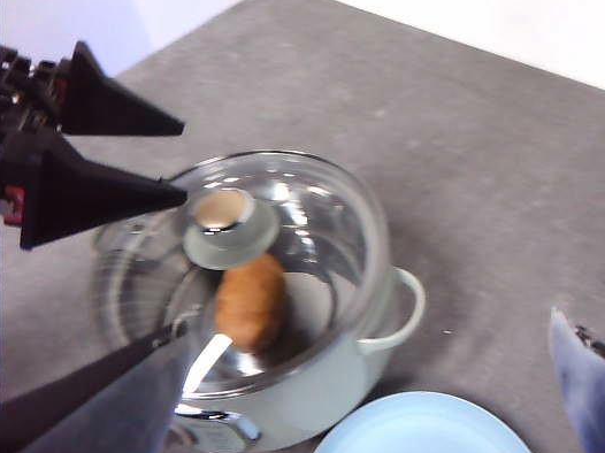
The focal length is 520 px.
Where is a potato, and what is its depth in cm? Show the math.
Pixel: (249, 299)
Endpoints: (215, 302), (284, 302)
Size in the image = 284 - 215 = 69 px
Real size ≈ 5.8 cm
Distance from the camera = focal length × real size / size in the image = 520 × 5.8 / 69 = 43.7 cm
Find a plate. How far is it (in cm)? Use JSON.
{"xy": [438, 439], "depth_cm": 8.1}
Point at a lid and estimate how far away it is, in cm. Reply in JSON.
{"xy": [326, 238], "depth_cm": 51.8}
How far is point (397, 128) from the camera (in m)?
0.706
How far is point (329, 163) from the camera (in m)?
0.472
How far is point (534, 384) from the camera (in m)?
0.472
